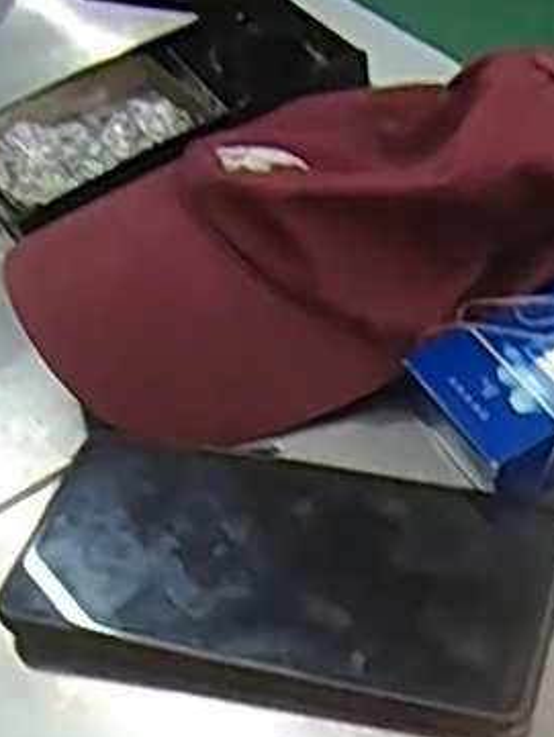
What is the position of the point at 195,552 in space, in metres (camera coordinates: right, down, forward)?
(-0.025, 0.057, 0.363)

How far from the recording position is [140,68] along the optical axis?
1.841 feet

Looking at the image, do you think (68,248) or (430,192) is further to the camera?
(68,248)

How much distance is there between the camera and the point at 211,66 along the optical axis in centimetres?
54.5

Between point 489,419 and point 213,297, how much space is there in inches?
4.24

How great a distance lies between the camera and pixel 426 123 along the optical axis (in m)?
0.443

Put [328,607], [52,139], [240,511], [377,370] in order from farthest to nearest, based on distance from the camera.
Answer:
[52,139] → [377,370] → [240,511] → [328,607]

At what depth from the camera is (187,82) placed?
1.803 ft

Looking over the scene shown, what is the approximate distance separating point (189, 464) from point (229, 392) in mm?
42

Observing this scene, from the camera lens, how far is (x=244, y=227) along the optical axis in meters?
0.407

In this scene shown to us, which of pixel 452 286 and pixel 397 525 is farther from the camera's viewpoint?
pixel 452 286

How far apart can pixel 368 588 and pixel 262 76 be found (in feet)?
0.882

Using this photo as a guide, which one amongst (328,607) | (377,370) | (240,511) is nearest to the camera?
(328,607)

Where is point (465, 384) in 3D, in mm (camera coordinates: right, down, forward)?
(60, 6, 379)

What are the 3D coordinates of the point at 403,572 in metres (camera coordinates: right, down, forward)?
(0.037, 0.059, 0.338)

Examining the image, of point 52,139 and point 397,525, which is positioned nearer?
point 397,525

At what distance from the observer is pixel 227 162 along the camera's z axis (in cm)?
41.6

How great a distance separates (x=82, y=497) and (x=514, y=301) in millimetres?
157

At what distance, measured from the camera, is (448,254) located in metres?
0.397

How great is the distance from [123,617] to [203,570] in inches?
1.09

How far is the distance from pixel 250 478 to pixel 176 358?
6.2cm

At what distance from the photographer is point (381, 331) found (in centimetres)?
40.6

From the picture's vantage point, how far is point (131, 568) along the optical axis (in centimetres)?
36.1
